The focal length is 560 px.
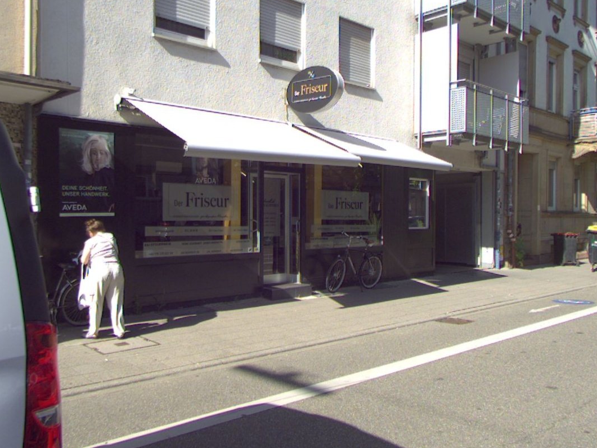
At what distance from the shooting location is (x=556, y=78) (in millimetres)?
20368

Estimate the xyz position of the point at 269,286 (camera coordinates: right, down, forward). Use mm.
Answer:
(-549, 1094, 10268)

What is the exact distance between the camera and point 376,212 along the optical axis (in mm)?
12938

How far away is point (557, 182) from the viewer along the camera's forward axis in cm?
2036

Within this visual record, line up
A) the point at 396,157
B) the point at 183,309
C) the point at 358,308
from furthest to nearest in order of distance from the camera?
1. the point at 396,157
2. the point at 358,308
3. the point at 183,309

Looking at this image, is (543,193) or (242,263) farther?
(543,193)

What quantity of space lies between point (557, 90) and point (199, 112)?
1596cm

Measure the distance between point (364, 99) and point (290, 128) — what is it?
320cm

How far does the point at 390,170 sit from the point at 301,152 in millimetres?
5182

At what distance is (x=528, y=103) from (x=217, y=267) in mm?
12788

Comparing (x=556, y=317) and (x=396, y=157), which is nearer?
(x=556, y=317)

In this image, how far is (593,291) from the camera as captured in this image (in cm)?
1293

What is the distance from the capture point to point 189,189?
906 cm

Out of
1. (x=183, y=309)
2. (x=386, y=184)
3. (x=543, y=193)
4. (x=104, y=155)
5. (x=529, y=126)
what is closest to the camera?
(x=104, y=155)

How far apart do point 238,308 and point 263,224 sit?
5.80 ft

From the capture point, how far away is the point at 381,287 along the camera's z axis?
12.0 meters

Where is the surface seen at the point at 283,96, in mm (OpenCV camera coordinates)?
(-300, -2323, 10579)

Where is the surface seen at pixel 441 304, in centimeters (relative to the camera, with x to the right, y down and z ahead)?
(257, 139, 1044)

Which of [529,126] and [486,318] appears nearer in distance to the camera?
[486,318]

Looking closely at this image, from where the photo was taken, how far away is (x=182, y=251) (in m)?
8.99

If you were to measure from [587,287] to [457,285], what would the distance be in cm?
319

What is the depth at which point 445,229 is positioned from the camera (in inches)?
704

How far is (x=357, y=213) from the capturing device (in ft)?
40.0
